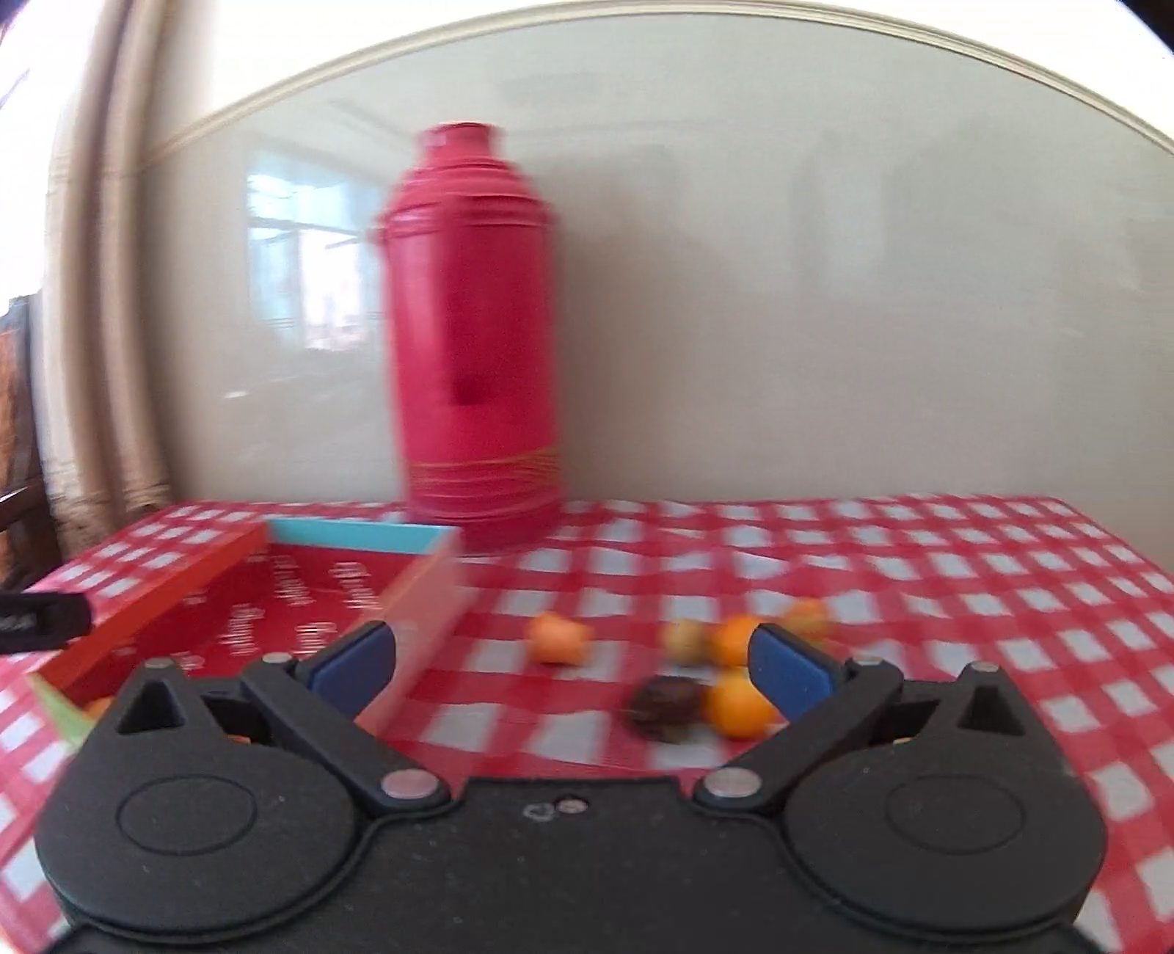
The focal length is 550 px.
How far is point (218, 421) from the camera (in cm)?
60.8
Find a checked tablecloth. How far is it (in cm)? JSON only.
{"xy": [954, 588], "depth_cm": 31.9}
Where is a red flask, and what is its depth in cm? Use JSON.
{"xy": [474, 337], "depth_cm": 37.7}
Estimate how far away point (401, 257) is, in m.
0.369
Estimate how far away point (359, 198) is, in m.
0.499
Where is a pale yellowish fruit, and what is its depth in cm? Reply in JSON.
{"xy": [684, 637], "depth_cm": 27.4}
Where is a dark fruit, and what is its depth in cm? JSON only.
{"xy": [665, 701], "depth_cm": 22.2}
